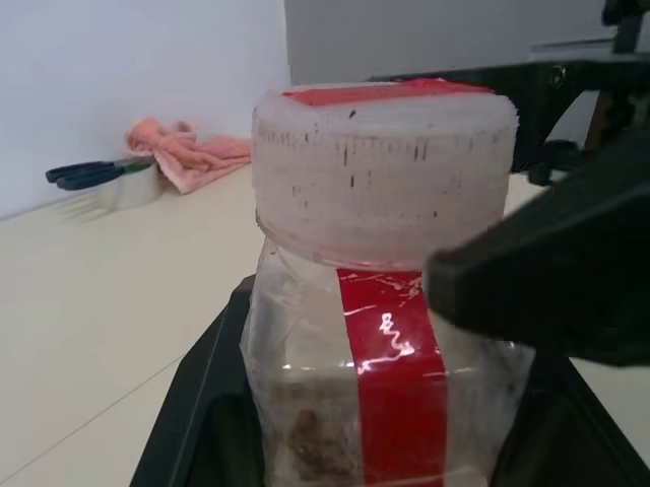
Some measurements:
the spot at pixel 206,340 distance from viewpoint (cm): 6.9
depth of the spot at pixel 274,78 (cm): 80.8
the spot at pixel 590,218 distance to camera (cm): 6.3
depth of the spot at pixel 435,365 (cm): 6.2
